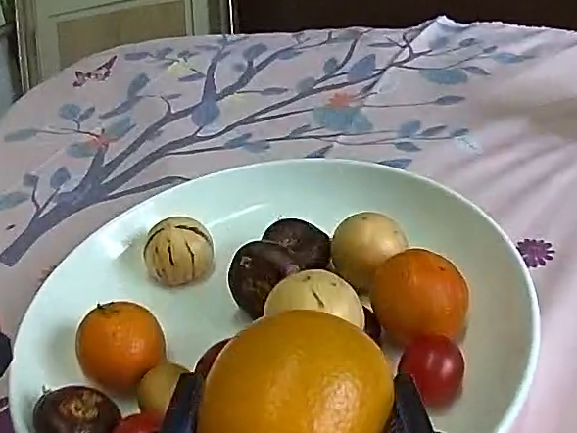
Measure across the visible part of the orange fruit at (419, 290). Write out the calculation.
Physical size ≈ 4.0 cm
Opposite edges: (415, 247), (424, 335)
Size in the image = √((424 − 415)² + (335 − 247)²) = 88 px
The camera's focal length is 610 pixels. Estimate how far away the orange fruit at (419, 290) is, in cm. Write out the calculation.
Depth = focal length × physical size / size in the image = 610 × 4.0 / 88 = 27.7 cm
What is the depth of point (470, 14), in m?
1.124
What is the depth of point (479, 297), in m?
0.286
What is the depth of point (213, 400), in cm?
10.5
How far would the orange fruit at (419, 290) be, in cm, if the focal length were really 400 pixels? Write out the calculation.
Depth = focal length × physical size / size in the image = 400 × 4.0 / 88 = 18.2 cm
